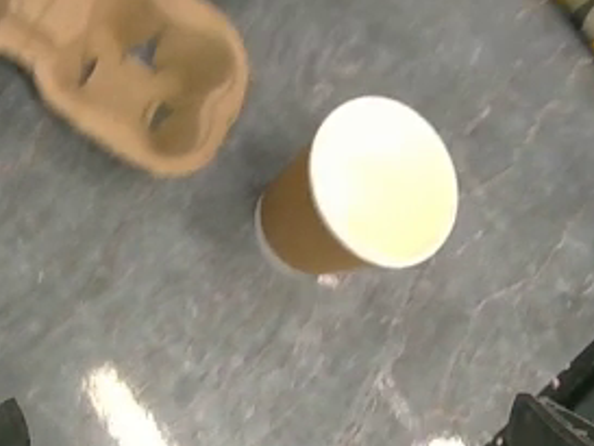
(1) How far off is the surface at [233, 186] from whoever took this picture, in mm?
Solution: ~504 mm.
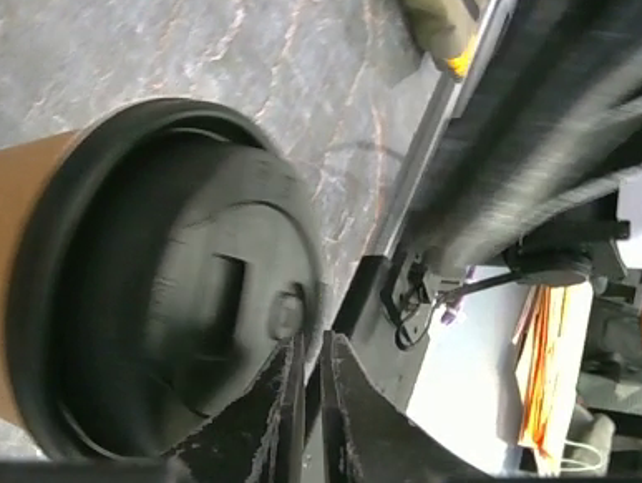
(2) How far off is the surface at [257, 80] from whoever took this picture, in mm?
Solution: ~326 mm.
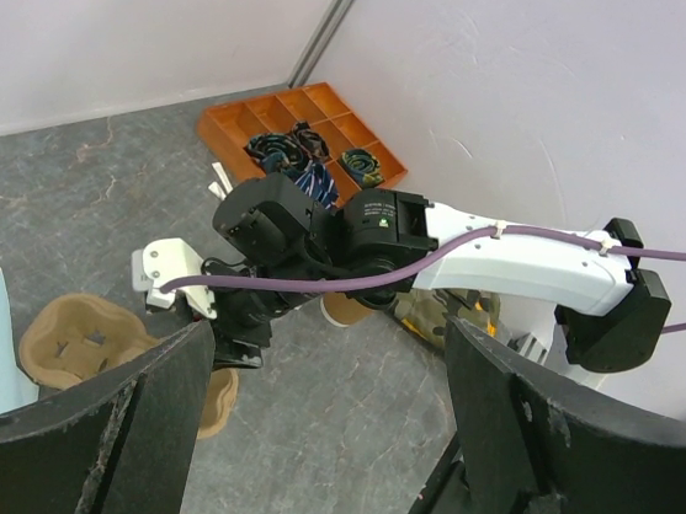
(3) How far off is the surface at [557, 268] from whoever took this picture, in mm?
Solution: ~397 mm.
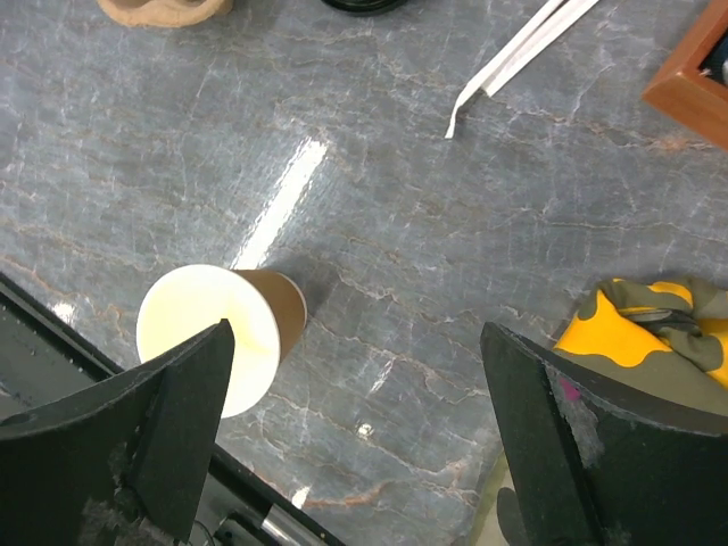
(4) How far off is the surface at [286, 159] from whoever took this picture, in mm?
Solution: ~324 mm.
